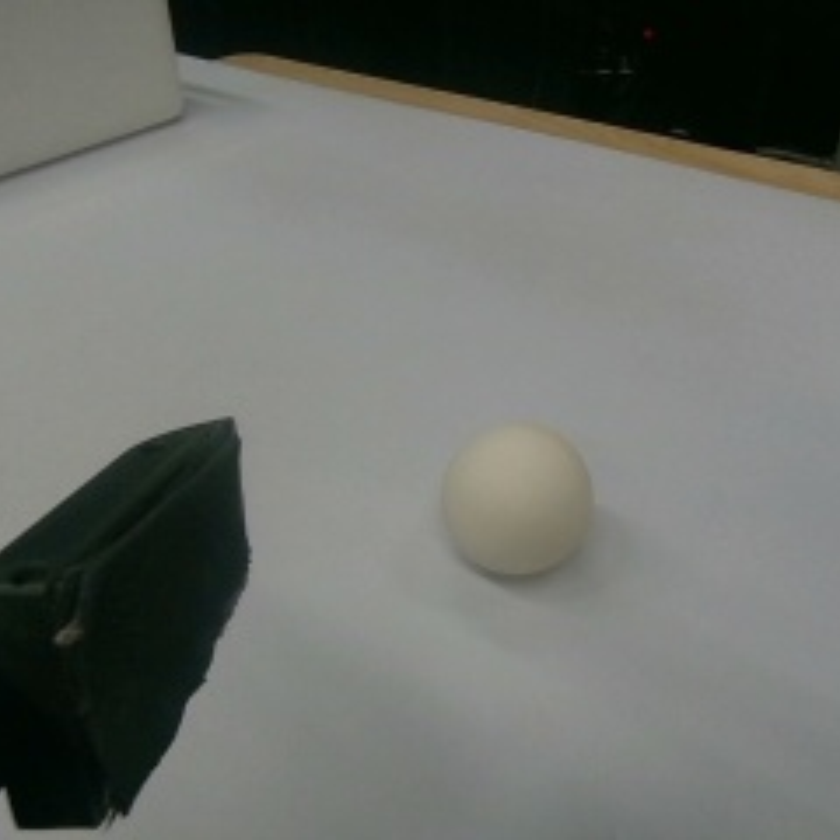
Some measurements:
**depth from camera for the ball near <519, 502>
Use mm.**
Roughly 183 millimeters from the viewpoint.

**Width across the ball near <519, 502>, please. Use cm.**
Maybe 3.8 centimeters.

